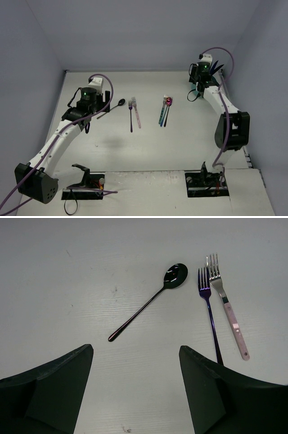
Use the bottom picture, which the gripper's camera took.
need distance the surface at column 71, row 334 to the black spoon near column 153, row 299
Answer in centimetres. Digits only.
17.8
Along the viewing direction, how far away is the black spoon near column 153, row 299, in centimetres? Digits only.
35.2
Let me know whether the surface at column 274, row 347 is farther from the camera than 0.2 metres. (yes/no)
Yes
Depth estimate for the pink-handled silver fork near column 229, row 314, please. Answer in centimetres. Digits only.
33.7
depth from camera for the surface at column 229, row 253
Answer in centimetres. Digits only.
35.8
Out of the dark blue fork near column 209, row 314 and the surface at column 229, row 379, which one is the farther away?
dark blue fork near column 209, row 314
